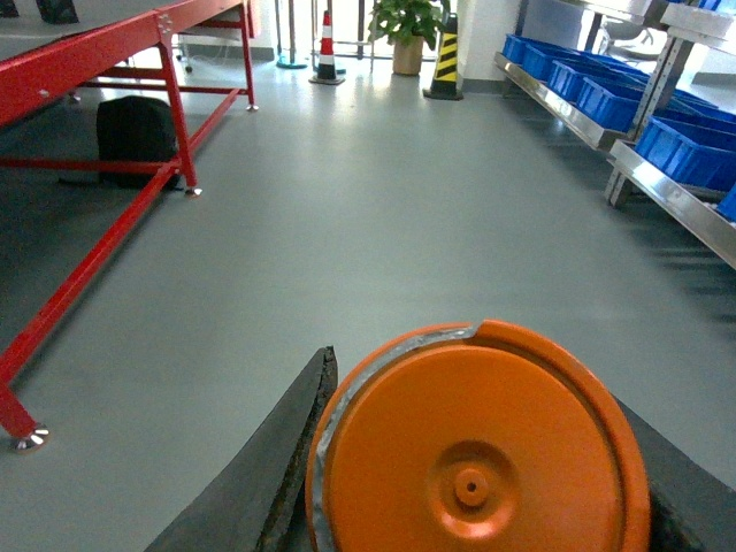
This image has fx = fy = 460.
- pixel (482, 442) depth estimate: 6.4 cm
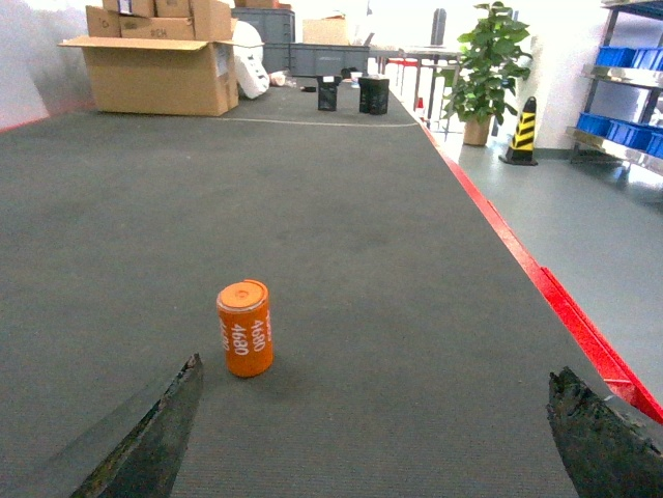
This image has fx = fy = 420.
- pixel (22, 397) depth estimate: 35.5 cm
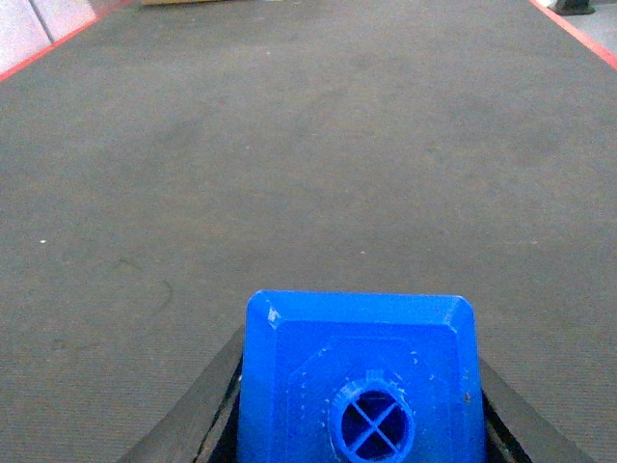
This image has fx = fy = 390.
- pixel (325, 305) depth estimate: 7.3 cm
